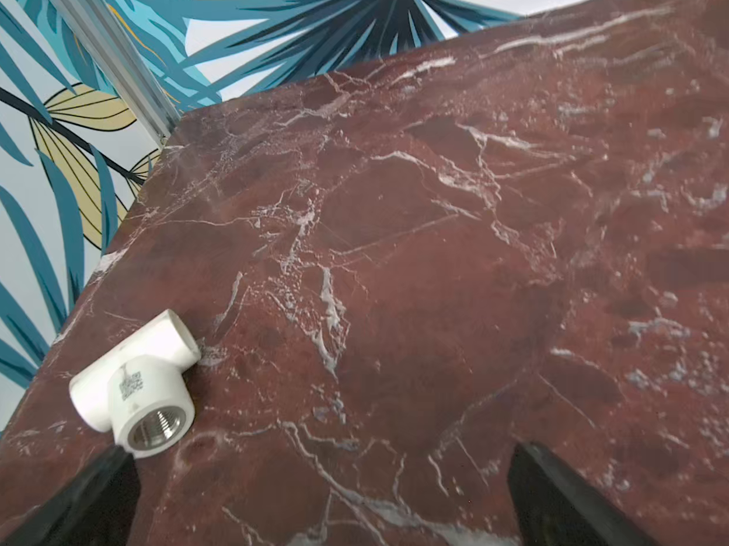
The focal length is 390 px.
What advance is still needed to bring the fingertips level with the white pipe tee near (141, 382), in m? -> Approx. 0.083 m.
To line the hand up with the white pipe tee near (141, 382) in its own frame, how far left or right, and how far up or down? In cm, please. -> Left: 9.1 cm and down: 6.3 cm.
